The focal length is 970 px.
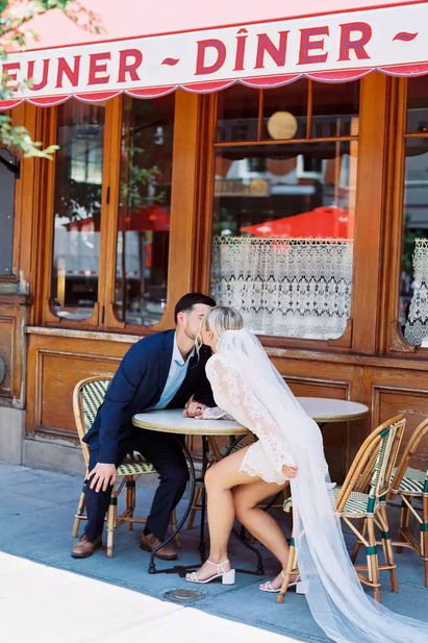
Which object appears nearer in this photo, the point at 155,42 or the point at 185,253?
the point at 155,42

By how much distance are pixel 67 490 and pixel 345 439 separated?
206cm

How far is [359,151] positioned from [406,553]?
2416mm

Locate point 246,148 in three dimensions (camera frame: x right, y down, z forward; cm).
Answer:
(23, -121, 676)

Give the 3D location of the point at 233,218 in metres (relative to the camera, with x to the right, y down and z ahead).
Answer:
(0.17, -0.91, 8.53)

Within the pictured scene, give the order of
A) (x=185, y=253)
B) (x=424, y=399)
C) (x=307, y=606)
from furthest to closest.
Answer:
1. (x=185, y=253)
2. (x=424, y=399)
3. (x=307, y=606)

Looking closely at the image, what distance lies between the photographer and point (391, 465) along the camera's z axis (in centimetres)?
470

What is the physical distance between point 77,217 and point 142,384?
8.98 ft

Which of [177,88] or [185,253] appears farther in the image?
[185,253]

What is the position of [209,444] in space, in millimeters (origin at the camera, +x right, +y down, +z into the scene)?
(-26, 763, 6029)

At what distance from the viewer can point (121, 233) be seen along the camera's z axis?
728 centimetres

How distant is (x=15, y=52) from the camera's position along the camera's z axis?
5787mm

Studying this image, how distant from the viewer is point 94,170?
7.41m

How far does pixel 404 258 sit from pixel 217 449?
169cm

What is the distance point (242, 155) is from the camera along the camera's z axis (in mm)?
6989

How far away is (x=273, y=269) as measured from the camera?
654 cm

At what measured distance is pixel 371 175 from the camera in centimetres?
590

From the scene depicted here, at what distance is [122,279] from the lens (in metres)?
7.27

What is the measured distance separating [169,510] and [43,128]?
3560 mm

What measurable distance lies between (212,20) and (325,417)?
7.32 ft

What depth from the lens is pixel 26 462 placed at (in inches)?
298

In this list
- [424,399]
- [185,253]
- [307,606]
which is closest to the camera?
[307,606]

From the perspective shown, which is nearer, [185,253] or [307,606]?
[307,606]
